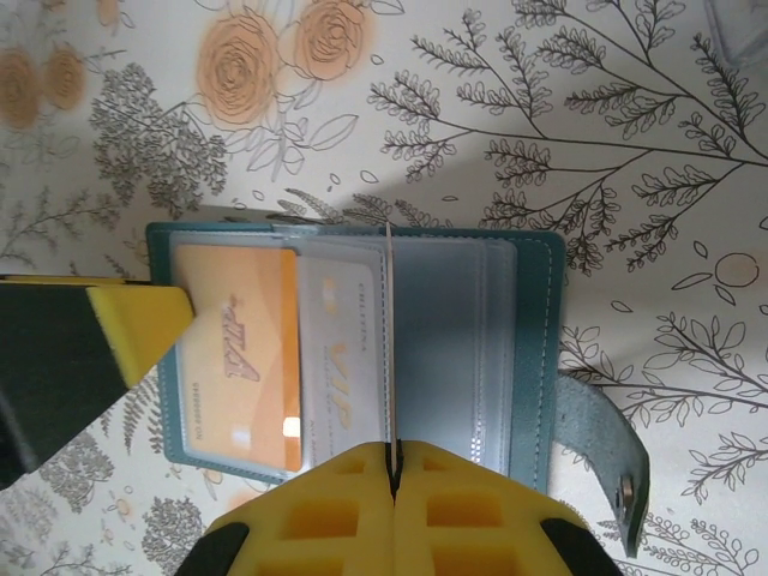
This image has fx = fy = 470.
**Question:** Up-down offset from the TCP line to the card holder seen at (475, 291), per the wrist camera in inches? Answer in a sentence.
**Answer:** To bring the jaws onto the card holder seen at (475, 291) vertically in the wrist view, the gripper should travel 0.5 inches up.

**Question:** From the fingertips, how far forward (along the gripper axis) is the card holder seen at (475, 291) in inches? Answer in a sentence.
**Answer:** In the gripper's forward direction, the gap from the tips to the card holder seen at (475, 291) measures 2.2 inches.

**Question:** Camera view: the card holder seen at (475, 291) left or right of the gripper? Answer in a sentence.
**Answer:** The card holder seen at (475, 291) is positioned to the gripper's right.

